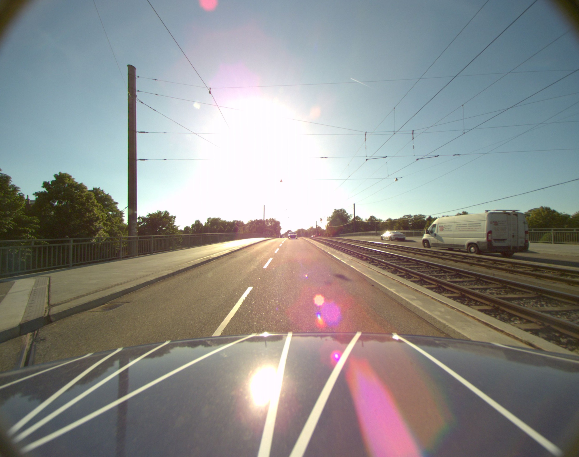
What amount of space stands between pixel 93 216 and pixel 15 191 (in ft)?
29.7

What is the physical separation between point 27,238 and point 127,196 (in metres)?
20.7

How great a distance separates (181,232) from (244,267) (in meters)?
50.6

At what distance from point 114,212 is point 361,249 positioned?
60.0 m

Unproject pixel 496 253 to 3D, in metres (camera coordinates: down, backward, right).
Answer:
(1.16, -10.33, 10.47)

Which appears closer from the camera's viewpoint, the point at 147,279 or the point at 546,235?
the point at 147,279

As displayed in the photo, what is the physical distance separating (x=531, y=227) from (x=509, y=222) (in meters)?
0.88

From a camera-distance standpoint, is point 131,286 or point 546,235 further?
point 546,235

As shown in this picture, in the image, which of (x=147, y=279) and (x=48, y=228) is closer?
(x=147, y=279)

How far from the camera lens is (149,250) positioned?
12906 millimetres

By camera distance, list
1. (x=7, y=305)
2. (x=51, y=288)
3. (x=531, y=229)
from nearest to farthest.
(x=7, y=305) < (x=51, y=288) < (x=531, y=229)

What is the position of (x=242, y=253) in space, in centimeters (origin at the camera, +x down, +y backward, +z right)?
(174, -1575, -371)

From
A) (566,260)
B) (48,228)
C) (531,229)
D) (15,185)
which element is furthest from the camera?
(48,228)

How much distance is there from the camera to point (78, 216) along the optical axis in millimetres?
30342

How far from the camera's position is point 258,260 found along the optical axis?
11.9m

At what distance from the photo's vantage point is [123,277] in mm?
7276

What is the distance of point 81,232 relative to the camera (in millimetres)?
29966

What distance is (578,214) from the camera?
58.2m

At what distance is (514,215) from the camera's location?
31.6 ft

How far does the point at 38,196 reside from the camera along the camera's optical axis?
95.4 feet

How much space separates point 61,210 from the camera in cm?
2838

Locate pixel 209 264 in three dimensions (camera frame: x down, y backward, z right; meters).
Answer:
(1.79, -10.70, -4.27)

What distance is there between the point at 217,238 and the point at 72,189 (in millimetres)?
24282
